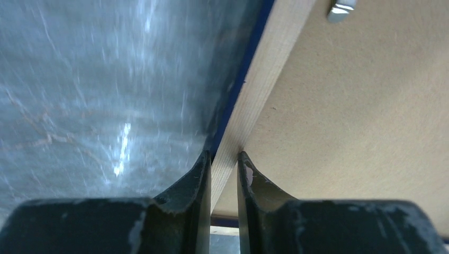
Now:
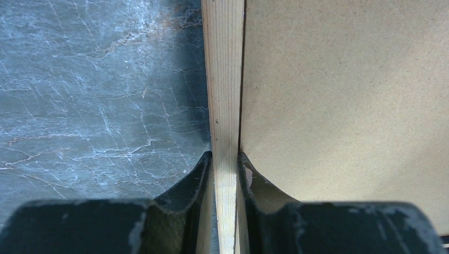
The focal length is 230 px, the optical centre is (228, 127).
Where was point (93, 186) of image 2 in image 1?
[140, 170]
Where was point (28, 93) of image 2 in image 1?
[127, 68]
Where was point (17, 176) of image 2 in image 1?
[72, 149]
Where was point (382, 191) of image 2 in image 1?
hidden
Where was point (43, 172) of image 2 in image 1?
[99, 149]
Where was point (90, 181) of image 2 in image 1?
[140, 165]
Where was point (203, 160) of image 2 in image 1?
on the gripper
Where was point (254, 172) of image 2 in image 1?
on the gripper
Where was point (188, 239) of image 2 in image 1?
on the gripper
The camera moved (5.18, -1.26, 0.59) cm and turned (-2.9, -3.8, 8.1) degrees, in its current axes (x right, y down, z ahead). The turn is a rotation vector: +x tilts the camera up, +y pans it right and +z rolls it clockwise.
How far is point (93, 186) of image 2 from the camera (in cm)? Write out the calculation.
Same point in image 1: (140, 170)
Lens distortion: small
Without the rotation = (140, 170) rotated by (2.9, 3.8, -8.1) degrees = (164, 168)
Disparity in x = 164 - 93 = 71 px
Pixels from centre = 164 - 228 = -64 px
Depth = (focal length × move right - pixels from centre × move ahead) / disparity = (230 × 5.18 - (-64) × 0.59) / 71 = (1191.4 - (-37.76)) / 71 = 1229.16 / 71 = 17.3 cm
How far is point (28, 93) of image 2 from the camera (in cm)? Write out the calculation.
Same point in image 1: (127, 68)
Lens distortion: small
Without the rotation = (127, 68) rotated by (2.9, 3.8, -8.1) degrees = (136, 71)
Disparity in x = 136 - 28 = 108 px
Pixels from centre = 136 - 228 = -92 px
Depth = (focal length × move right - pixels from centre × move ahead) / disparity = (230 × 5.18 - (-92) × 0.59) / 108 = (1191.4 - (-54.28)) / 108 = 1245.68 / 108 = 11.5 cm
